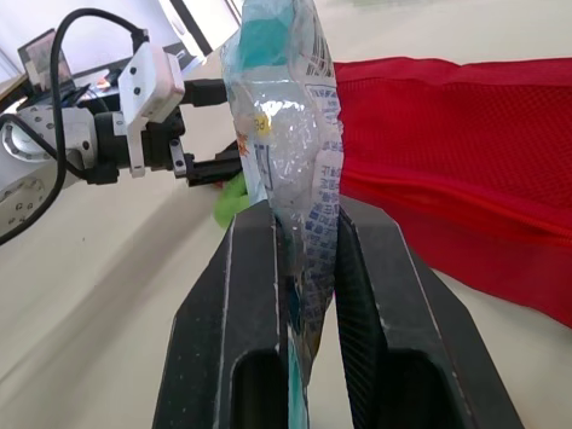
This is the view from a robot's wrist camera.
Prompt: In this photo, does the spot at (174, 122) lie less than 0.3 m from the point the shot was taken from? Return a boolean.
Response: False

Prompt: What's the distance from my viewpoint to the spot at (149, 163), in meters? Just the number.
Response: 0.380

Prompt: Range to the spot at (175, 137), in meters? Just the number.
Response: 0.382

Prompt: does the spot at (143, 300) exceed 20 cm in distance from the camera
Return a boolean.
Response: True

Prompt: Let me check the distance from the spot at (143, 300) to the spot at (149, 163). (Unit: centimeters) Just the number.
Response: 11.0

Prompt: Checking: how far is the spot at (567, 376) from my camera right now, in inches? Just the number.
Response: 7.8

